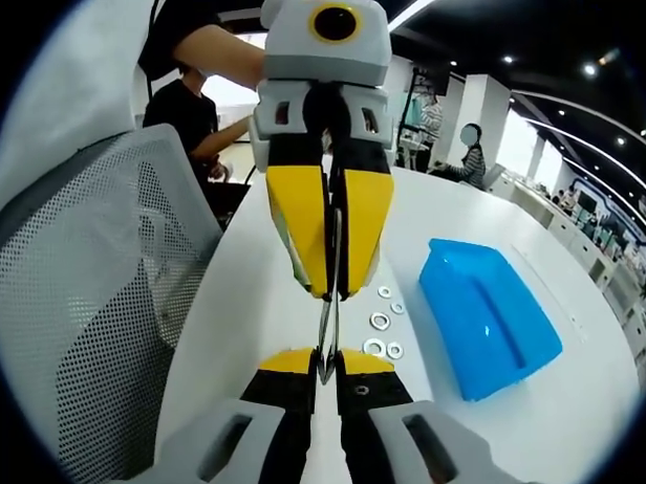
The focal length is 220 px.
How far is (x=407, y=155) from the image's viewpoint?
82.64 inches

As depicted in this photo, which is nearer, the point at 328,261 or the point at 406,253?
the point at 328,261

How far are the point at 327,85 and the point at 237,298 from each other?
0.181 metres

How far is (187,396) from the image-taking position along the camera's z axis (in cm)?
10.0

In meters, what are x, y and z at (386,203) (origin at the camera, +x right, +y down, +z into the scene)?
(0.024, -0.014, 0.080)

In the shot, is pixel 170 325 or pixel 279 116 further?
pixel 170 325

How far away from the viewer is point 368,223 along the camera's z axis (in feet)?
0.251

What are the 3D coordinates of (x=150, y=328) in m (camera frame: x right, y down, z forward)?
(-0.162, 0.078, 0.148)

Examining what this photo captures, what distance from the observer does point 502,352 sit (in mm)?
151

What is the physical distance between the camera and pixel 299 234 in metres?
0.073

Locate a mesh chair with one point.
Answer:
(108, 288)

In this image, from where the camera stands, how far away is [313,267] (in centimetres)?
7.1

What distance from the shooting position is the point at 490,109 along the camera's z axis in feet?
8.635

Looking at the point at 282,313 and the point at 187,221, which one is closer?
the point at 282,313

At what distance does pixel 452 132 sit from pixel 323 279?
5055mm

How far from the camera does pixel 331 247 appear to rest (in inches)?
3.01

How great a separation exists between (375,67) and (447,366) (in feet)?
0.754

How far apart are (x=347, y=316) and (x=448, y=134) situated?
4.934 metres
